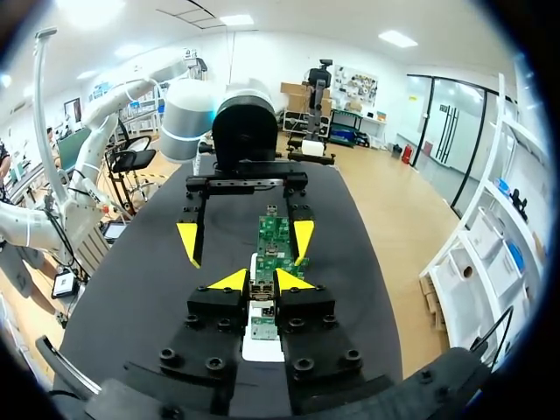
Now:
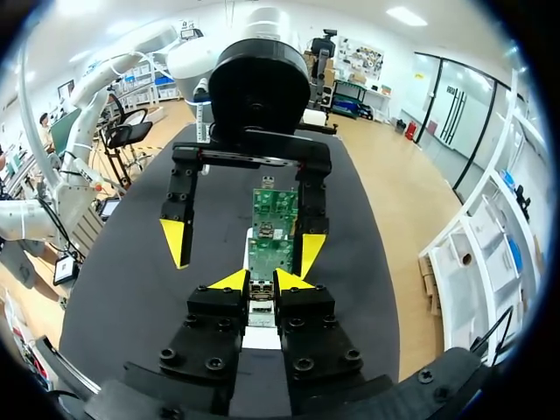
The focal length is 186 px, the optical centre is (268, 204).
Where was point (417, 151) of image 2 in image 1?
[414, 174]
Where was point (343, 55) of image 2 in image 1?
[339, 84]
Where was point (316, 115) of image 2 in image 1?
[314, 146]
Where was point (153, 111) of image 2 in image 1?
[156, 139]
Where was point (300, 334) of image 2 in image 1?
on the gripper
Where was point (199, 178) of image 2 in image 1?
[208, 204]
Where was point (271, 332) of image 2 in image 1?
[275, 344]
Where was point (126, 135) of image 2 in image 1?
[130, 160]
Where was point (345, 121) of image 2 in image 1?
[342, 150]
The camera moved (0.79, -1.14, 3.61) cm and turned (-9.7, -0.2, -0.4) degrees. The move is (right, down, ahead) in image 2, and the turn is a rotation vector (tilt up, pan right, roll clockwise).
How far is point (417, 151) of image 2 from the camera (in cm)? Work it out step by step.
Same point in image 1: (414, 174)
Lens distortion: too large to triangulate
Depth by eye ≈ 264.5 cm
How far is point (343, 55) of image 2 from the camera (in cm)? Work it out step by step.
Same point in image 1: (339, 84)
Lens distortion: too large to triangulate
Depth by eye ≈ 274.1 cm
